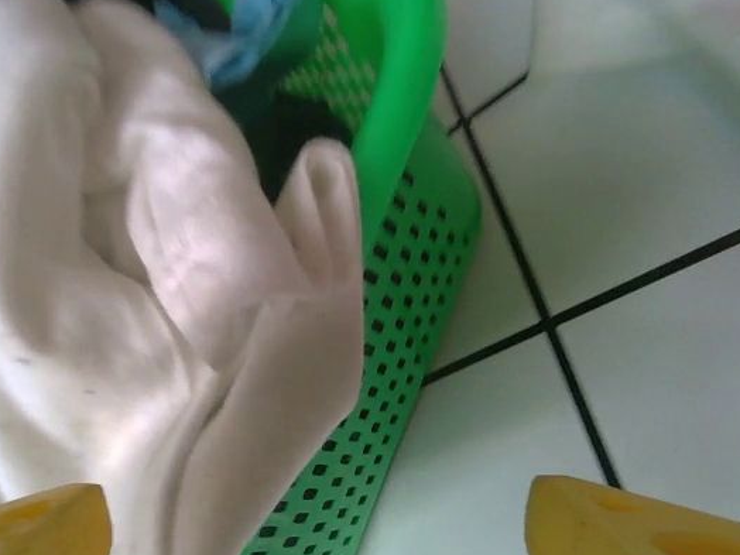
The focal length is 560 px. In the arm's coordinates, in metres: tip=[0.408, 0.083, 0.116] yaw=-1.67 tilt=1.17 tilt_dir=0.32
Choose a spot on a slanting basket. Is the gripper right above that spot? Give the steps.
Slanting basket: pixel (408, 314)
Going straight down, the gripper lands at: (569, 554)
Offset right in the image: about -0.016 m
Offset up in the image: about 0.068 m
Image right, in the arm's axes = (cos(yaw), sin(yaw)) = (cos(-1.67), sin(-1.67)) = (-0.099, -0.995)
Image up, in the arm's axes = (-sin(yaw), cos(yaw)) = (0.995, -0.099)
Move = offset right * image right + offset up * image up = -0.016 * (-0.099, -0.995) + 0.068 * (0.995, -0.099) = (0.069, 0.009) m
New position = tip + move = (0.408, 0.083) + (0.069, 0.009) = (0.477, 0.092) m
Distance to move = sqrt(0.069^2 + 0.009^2) = 0.070 m
Lined up (within 0.02 m)? 0.070 >= 0.02, so no
